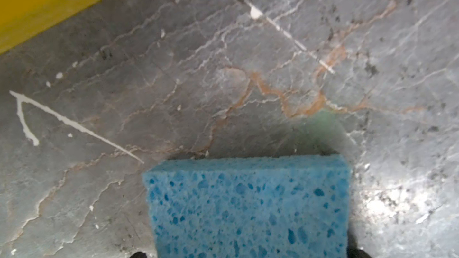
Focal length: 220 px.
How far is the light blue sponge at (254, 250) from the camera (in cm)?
8.6
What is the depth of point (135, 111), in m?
0.095
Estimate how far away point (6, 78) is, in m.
0.100
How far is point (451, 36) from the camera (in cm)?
7.4
